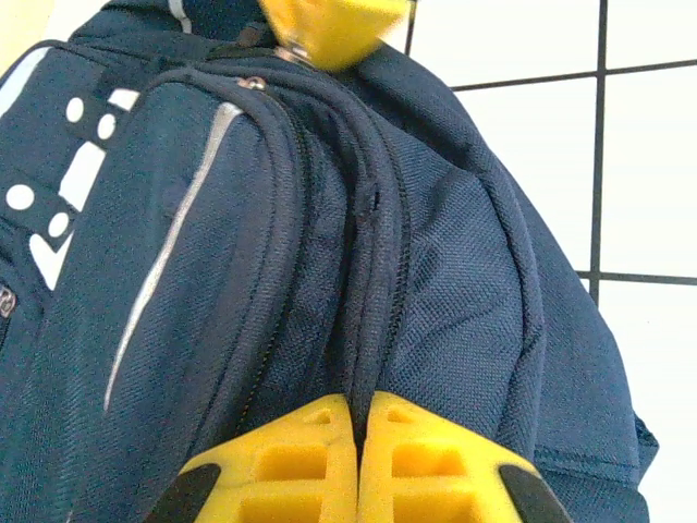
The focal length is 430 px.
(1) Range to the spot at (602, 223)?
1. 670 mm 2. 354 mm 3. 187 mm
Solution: 3. 187 mm
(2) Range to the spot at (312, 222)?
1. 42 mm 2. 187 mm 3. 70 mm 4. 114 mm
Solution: 4. 114 mm
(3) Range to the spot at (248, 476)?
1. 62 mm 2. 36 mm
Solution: 1. 62 mm
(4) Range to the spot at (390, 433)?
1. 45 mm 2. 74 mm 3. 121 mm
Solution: 2. 74 mm
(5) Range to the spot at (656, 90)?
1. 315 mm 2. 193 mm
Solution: 2. 193 mm
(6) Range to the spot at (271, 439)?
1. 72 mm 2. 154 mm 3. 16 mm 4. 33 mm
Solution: 1. 72 mm
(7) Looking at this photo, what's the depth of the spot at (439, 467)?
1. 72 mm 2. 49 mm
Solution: 1. 72 mm
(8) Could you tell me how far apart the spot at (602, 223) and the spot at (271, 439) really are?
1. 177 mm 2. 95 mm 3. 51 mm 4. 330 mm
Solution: 1. 177 mm
